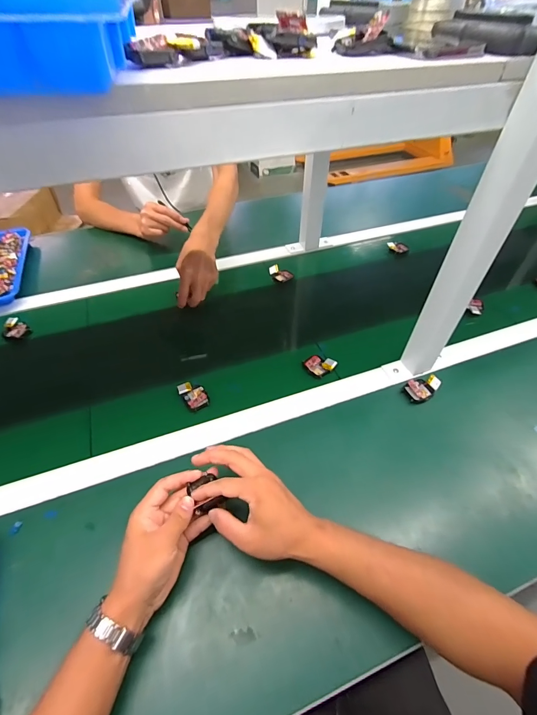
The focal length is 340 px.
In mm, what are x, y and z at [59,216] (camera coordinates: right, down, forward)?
(-1335, -902, 2165)

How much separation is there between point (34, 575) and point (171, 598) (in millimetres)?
168

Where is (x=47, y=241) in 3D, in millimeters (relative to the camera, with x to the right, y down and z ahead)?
(-575, -302, 879)

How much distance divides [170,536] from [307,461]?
0.21 m

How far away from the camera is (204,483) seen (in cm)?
38.8

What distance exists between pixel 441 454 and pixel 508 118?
0.41 meters

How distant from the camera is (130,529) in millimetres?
359

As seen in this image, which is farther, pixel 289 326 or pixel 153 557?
pixel 289 326

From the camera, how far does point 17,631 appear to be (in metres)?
0.36

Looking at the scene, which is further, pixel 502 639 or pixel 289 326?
pixel 289 326

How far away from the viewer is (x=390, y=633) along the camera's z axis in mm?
348

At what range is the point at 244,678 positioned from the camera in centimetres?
33.7

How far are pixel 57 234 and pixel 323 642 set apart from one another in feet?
3.36

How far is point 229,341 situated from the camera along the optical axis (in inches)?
33.13

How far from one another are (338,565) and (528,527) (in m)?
0.27

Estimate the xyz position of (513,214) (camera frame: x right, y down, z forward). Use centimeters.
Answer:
(27.7, -16.2, 38.2)

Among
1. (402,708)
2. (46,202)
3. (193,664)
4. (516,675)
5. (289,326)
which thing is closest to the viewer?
(516,675)

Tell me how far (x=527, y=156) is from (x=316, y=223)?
50.1cm

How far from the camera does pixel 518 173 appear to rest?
349 mm

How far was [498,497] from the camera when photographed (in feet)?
1.47

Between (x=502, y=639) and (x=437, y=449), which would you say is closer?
(x=502, y=639)

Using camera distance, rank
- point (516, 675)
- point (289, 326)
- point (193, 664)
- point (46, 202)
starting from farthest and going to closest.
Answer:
1. point (46, 202)
2. point (289, 326)
3. point (193, 664)
4. point (516, 675)

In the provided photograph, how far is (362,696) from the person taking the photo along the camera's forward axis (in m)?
0.45
